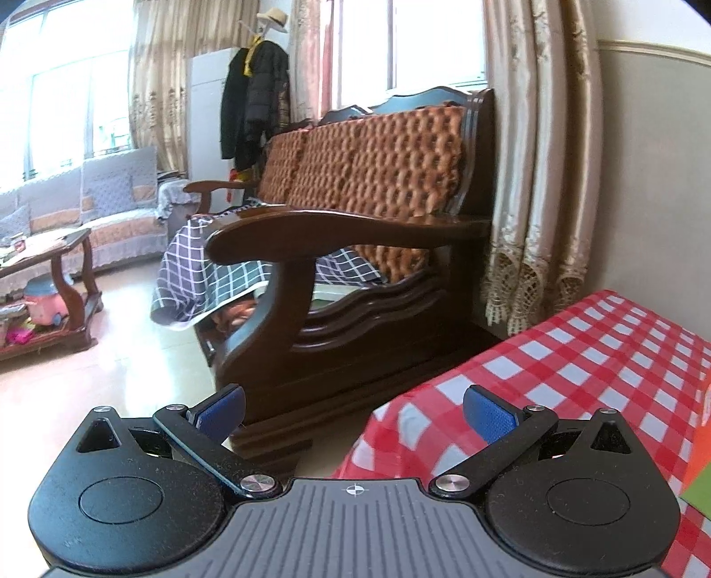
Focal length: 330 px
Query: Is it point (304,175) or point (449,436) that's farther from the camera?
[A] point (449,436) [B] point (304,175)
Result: [B] point (304,175)
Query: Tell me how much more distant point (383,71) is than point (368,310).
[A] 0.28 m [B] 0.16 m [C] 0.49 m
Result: [C] 0.49 m
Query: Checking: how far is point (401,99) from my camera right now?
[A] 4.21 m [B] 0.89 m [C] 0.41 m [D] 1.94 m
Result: [B] 0.89 m
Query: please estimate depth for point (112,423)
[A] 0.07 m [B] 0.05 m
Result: [A] 0.07 m
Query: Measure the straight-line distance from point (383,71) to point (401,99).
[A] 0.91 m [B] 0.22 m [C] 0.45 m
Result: [C] 0.45 m
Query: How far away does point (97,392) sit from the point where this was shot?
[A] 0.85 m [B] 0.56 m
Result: [A] 0.85 m
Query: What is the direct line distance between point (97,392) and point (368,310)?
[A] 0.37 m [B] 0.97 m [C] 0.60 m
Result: [B] 0.97 m
